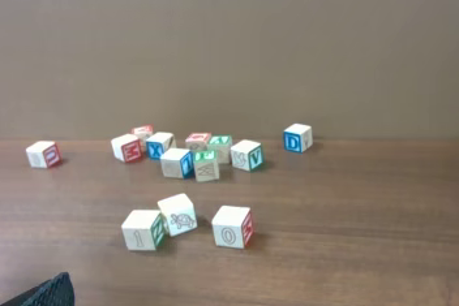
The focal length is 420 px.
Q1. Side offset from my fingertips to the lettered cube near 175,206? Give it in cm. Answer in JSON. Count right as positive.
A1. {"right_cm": -10.8}

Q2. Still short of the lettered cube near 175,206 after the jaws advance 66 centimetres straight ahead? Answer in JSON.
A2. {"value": false}

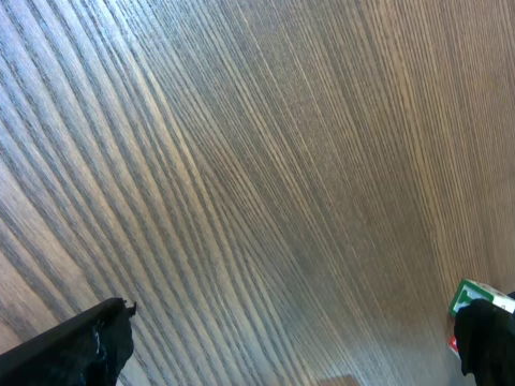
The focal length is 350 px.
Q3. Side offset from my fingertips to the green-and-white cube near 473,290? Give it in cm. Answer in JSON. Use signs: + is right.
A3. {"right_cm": 13.4}

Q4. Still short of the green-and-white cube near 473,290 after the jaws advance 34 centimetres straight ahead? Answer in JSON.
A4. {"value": false}

